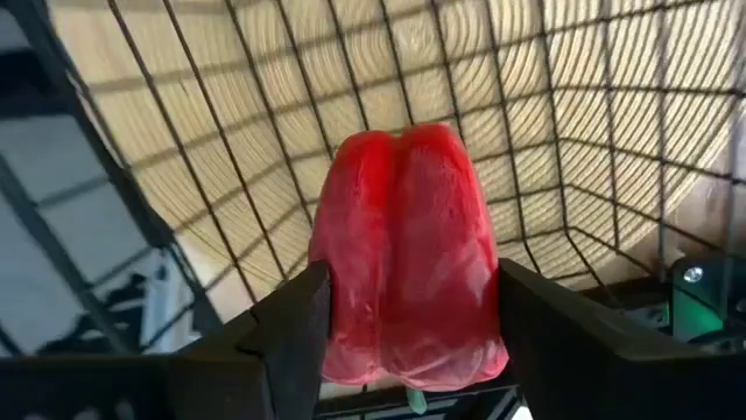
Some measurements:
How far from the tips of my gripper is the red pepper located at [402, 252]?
0.6 in
